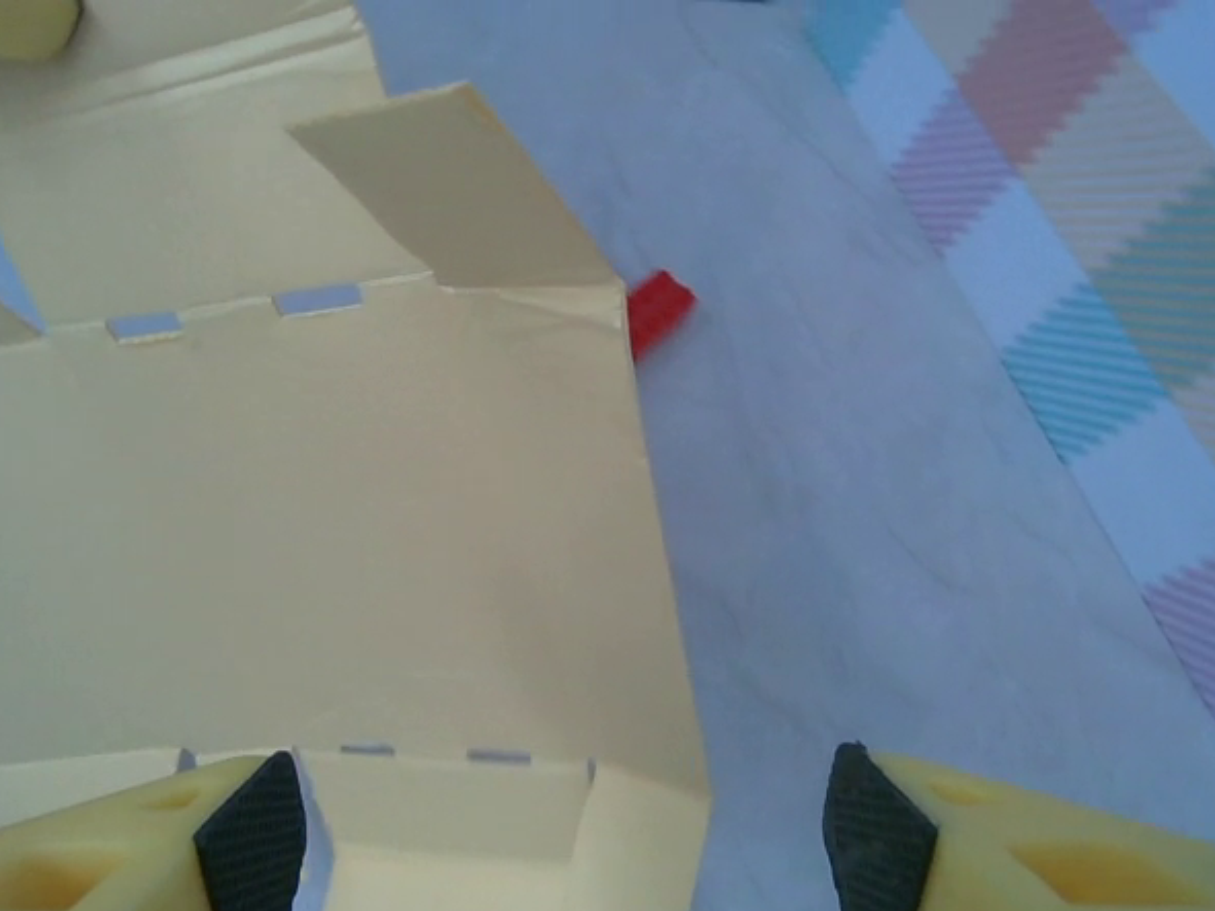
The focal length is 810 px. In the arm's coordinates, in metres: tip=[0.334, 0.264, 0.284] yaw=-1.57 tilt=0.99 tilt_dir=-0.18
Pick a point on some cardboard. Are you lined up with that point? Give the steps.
Cardboard: pixel (237, 587)
Going straight down, the gripper lands at: (406, 892)
Offset right in the image ≈ -0.059 m
Offset up in the image ≈ 0.071 m
Image right, in the arm's axes = (cos(yaw), sin(yaw)) = (cos(-1.57), sin(-1.57)) = (0.001, -1.000)
Image up, in the arm's axes = (-sin(yaw), cos(yaw)) = (1.000, 0.001)
Move = offset right × image right + offset up × image up = -0.059 × (0.001, -1.000) + 0.071 × (1.000, 0.001) = (0.071, 0.059) m
New position = tip + move = (0.334, 0.264) + (0.071, 0.059) = (0.405, 0.323) m
Distance to move = √(0.071² + 0.059²) = 0.092 m
Lined up (within 0.02 m)? 0.092 ≥ 0.02, so no
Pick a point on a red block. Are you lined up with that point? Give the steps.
Red block: pixel (660, 303)
Going straight down, the gripper lands at: (406, 892)
Offset right in the image ≈ 0.127 m
Offset up in the image ≈ 0.314 m
Image right, in the arm's axes = (cos(yaw), sin(yaw)) = (cos(-1.57), sin(-1.57)) = (0.001, -1.000)
Image up, in the arm's axes = (-sin(yaw), cos(yaw)) = (1.000, 0.001)
Move = offset right × image right + offset up × image up = 0.127 × (0.001, -1.000) + 0.314 × (1.000, 0.001) = (0.314, -0.127) m
New position = tip + move = (0.334, 0.264) + (0.314, -0.127) = (0.648, 0.137) m
Distance to move = √(0.314² + (-0.127)²) = 0.339 m
Lined up (within 0.02 m)? 0.339 ≥ 0.02, so no
